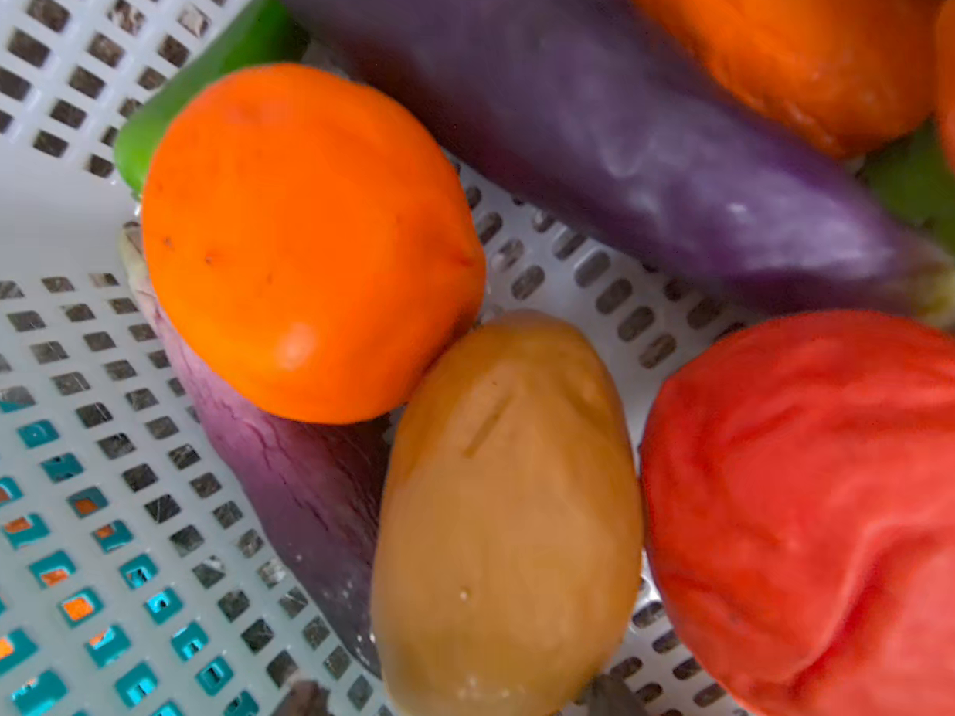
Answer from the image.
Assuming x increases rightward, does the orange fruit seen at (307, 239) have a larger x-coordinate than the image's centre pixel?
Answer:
No.
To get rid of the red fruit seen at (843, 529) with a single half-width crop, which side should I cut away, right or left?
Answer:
Right.
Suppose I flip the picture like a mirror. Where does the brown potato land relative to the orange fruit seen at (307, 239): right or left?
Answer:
Left.
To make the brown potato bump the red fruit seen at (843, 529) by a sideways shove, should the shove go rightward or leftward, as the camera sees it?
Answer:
Rightward.
